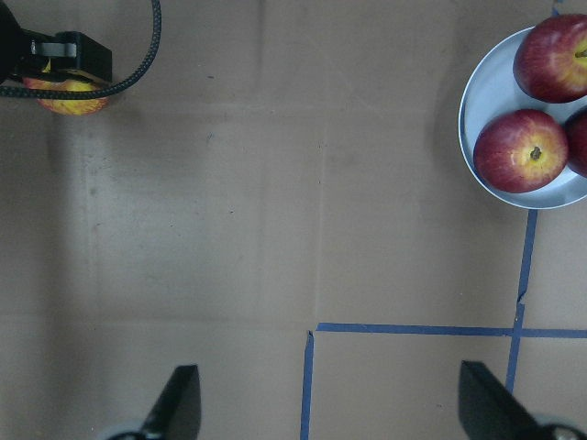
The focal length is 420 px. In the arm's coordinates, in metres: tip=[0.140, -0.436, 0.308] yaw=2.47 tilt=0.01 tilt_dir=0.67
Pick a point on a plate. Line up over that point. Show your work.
Plate: at (493, 93)
Where the gripper would land: (308, 242)
Gap right in the picture ≈ 0.194 m
Gap up in the picture ≈ 0.157 m
Picture right, in the arm's axes = (cos(yaw), sin(yaw)) = (cos(2.47), sin(2.47)) = (-0.783, 0.622)
Picture up, in the arm's axes = (-sin(yaw), cos(yaw)) = (-0.622, -0.783)
Move = gap right × picture right + gap up × picture up = 0.194 × (-0.783, 0.622) + 0.157 × (-0.622, -0.783) = (-0.250, -0.002) m
New position = tip + move = (0.140, -0.436) + (-0.250, -0.002) = (-0.110, -0.438) m
Distance to move = √((-0.250)² + (-0.002)²) = 0.250 m
Lined up before the move (within 0.02 m)? 0.250 ≥ 0.02, so no
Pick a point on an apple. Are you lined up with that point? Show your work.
Apple: at (520, 153)
Where the gripper would land: (308, 242)
Gap right in the picture ≈ 0.193 m
Gap up in the picture ≈ 0.092 m
Picture right, in the arm's axes = (cos(yaw), sin(yaw)) = (cos(2.47), sin(2.47)) = (-0.783, 0.622)
Picture up, in the arm's axes = (-sin(yaw), cos(yaw)) = (-0.622, -0.783)
Move = gap right × picture right + gap up × picture up = 0.193 × (-0.783, 0.622) + 0.092 × (-0.622, -0.783) = (-0.208, 0.048) m
New position = tip + move = (0.140, -0.436) + (-0.208, 0.048) = (-0.068, -0.388) m
Distance to move = √((-0.208)² + 0.048²) = 0.213 m
Lined up (within 0.02 m)? 0.213 ≥ 0.02, so no
